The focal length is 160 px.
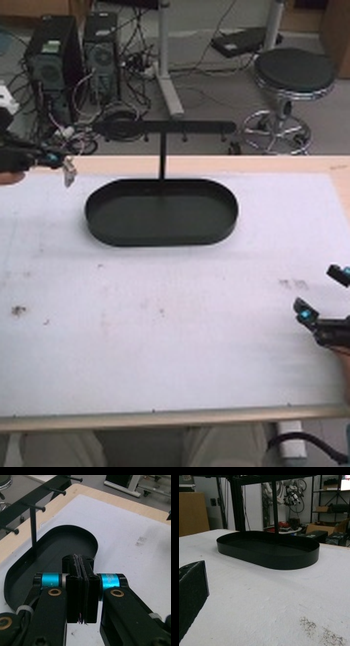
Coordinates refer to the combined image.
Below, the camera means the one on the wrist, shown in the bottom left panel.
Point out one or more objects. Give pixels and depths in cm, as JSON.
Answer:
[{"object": "tray", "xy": [16, 582], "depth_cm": 34.8}]

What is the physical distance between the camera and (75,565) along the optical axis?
9.7cm

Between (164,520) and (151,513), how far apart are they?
54 mm

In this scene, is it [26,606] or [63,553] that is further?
[63,553]

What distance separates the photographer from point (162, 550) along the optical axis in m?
0.50

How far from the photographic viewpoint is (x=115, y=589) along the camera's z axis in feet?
0.25

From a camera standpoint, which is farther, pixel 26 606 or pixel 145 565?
pixel 145 565

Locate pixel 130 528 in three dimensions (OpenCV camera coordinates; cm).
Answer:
(14.8, -10.6, 54.7)

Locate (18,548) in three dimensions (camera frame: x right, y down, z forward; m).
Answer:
(-0.190, -0.034, 0.418)

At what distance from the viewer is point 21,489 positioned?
174.7 cm

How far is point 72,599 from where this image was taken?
0.08 meters

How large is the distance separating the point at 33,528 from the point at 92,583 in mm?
283

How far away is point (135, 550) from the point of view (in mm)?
484

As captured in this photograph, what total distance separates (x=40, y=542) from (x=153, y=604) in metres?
0.32

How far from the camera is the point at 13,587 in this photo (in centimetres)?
33.8

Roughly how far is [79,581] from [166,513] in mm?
700

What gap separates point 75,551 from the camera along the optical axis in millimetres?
444

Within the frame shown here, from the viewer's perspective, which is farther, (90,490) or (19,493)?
(19,493)
